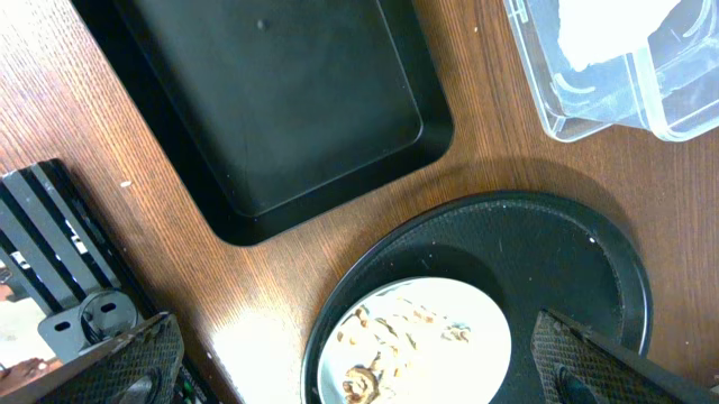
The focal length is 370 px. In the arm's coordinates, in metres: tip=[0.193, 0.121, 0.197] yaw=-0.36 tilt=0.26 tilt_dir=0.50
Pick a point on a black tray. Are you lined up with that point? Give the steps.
Black tray: at (285, 90)
Going straight down, the gripper lands at: (314, 178)
Offset right in the picture ≈ -0.019 m
Offset up in the picture ≈ 0.069 m
Picture right, in the arm's axes = (cos(yaw), sin(yaw)) = (cos(-0.36), sin(-0.36)) = (0.936, -0.352)
Picture up, in the arm's axes = (-sin(yaw), cos(yaw)) = (0.352, 0.936)
Move = offset right × picture right + offset up × picture up = -0.019 × (0.936, -0.352) + 0.069 × (0.352, 0.936) = (0.007, 0.071) m
Goal = tip + move = (0.193, 0.121) + (0.007, 0.071) = (0.200, 0.192) m
Length of the move = √(0.007² + 0.071²) = 0.071 m
Lined up (within 0.02 m)? 0.071 ≥ 0.02, so no
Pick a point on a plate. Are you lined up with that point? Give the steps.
Plate: at (451, 297)
Going straight down, the gripper lands at: (314, 178)
Offset right in the picture ≈ 0.123 m
Offset up in the picture ≈ -0.115 m
Picture right, in the arm's axes = (cos(yaw), sin(yaw)) = (cos(-0.36), sin(-0.36)) = (0.936, -0.352)
Picture up, in the arm's axes = (-sin(yaw), cos(yaw)) = (0.352, 0.936)
Move = offset right × picture right + offset up × picture up = 0.123 × (0.936, -0.352) + (-0.115) × (0.352, 0.936) = (0.075, -0.151) m
Goal = tip + move = (0.193, 0.121) + (0.075, -0.151) = (0.268, -0.030) m
Length of the move = √(0.075² + (-0.151)²) = 0.169 m
Lined up (within 0.02 m)? 0.169 ≥ 0.02, so no
